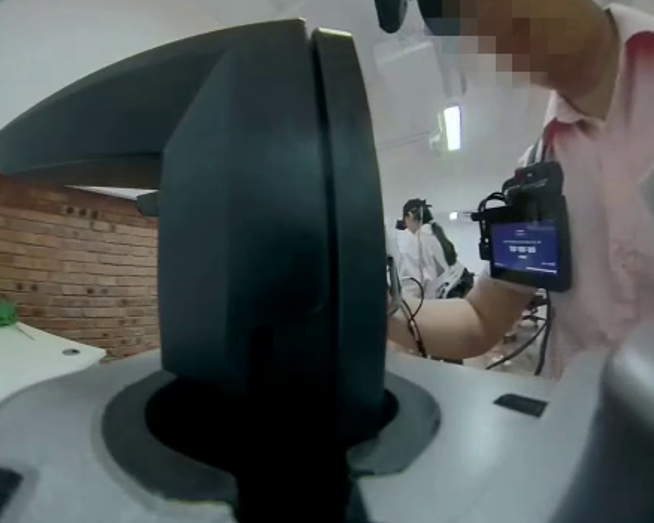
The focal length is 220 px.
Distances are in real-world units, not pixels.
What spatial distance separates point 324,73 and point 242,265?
0.065 metres

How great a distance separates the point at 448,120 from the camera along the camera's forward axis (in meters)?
2.429

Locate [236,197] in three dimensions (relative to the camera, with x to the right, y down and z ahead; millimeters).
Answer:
(-25, -17, 57)

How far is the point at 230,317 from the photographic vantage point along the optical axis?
2.33 inches

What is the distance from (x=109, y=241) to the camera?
837 millimetres

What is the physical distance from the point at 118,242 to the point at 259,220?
1.368 m

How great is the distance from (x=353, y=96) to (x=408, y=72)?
8.152ft

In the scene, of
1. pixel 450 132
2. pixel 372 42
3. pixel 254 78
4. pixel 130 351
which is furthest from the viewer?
pixel 450 132

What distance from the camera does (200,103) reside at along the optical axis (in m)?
0.053

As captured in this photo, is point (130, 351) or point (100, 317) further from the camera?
point (130, 351)

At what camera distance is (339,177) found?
61 millimetres

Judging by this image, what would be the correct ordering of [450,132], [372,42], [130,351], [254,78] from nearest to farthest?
[254,78] < [130,351] < [372,42] < [450,132]

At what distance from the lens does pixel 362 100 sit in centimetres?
6.1

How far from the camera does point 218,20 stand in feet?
3.320

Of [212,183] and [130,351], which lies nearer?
[212,183]

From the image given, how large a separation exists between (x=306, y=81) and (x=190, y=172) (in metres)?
0.047

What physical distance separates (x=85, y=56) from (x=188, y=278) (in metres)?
1.583

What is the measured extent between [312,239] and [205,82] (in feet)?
0.208

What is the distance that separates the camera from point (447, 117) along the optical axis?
2.374 metres

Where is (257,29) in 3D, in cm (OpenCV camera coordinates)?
(-1.9, -8.1, 5.1)

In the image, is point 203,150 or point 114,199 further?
point 114,199

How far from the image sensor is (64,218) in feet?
2.019

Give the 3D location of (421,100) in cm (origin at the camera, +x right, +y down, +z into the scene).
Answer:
(113.0, -167.2, 209.4)
